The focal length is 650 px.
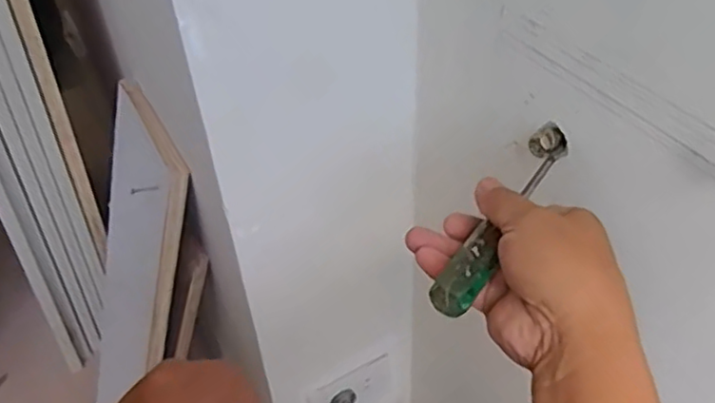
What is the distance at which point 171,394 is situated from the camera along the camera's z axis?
0.392 meters

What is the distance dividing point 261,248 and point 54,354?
835 millimetres

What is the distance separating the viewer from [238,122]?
527 millimetres

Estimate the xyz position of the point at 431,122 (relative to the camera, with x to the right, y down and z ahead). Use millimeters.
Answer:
(70, -75, 617)

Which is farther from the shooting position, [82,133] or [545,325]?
[82,133]

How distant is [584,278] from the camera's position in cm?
31.5

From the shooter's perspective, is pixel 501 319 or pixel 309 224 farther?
pixel 309 224

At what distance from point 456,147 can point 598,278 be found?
0.341m

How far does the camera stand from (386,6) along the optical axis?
1.725 ft

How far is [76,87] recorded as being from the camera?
197.2cm

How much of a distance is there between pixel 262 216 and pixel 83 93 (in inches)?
64.16

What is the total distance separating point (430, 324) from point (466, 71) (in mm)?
615

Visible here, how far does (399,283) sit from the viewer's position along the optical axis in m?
0.748

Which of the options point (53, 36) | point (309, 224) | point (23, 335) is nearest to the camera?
point (309, 224)

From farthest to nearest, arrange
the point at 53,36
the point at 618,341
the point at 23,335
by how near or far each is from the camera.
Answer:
the point at 53,36 > the point at 23,335 > the point at 618,341

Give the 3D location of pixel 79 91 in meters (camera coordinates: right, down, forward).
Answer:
(-0.844, -0.333, 1.980)

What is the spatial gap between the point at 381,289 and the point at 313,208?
174 millimetres

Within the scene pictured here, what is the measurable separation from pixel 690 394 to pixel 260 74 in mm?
385

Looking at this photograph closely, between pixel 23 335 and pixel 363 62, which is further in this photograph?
pixel 23 335

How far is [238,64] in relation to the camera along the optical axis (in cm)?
50.1

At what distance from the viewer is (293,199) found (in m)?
0.589

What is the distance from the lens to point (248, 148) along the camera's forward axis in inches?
21.46

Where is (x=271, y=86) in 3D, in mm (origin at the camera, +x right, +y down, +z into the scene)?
(-69, -93, 526)
